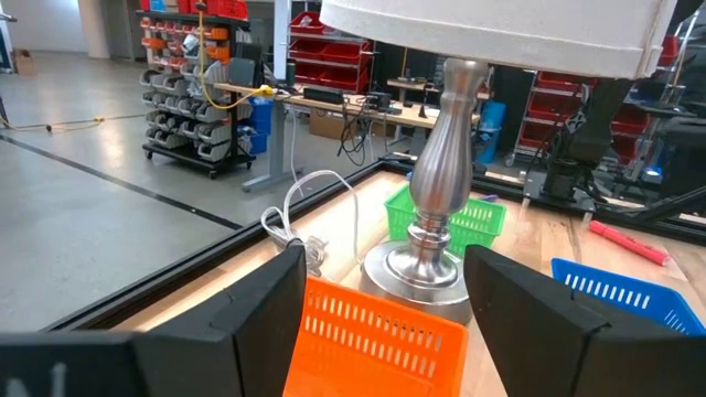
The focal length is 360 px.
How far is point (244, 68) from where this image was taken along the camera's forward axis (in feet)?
7.506

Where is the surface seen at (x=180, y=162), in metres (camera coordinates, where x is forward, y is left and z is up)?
(2.832, 1.397, 0.315)

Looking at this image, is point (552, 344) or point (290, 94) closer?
point (552, 344)

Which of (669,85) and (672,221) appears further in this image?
(669,85)

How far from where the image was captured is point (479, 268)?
3.77 inches

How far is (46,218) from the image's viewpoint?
6.127 ft

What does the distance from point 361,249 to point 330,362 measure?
19.3 centimetres

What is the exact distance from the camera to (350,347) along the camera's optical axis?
30.6 centimetres

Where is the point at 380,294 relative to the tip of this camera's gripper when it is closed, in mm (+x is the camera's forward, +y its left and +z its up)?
(244, -14, -73)

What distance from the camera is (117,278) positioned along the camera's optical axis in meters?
1.497

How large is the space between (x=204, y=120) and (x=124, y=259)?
1.260 metres

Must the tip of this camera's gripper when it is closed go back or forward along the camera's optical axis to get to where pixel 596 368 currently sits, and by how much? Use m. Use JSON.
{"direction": "back", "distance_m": 0.053}

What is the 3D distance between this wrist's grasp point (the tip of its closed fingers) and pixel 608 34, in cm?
18.8

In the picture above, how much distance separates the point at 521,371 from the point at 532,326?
0.040 ft

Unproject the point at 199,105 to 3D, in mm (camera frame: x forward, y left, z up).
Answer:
(2605, 1148, 710)

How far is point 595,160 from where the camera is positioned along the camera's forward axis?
2.080ft

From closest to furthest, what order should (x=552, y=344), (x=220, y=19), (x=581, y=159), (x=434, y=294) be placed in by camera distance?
(x=552, y=344)
(x=434, y=294)
(x=581, y=159)
(x=220, y=19)

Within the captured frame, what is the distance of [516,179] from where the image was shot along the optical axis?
0.807 m

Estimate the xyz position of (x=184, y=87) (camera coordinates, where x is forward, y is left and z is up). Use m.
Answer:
(2.634, 1.269, 0.850)

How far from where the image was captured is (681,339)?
44 millimetres

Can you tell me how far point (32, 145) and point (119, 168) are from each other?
931mm

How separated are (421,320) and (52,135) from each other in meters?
3.951

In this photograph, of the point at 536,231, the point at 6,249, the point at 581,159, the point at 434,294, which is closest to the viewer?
the point at 434,294

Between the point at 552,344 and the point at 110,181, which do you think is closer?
the point at 552,344

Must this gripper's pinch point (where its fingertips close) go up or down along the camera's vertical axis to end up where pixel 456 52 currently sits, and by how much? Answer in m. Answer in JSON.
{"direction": "up", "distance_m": 0.103}

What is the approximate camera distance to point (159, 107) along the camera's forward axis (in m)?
2.739

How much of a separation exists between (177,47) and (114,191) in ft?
3.654
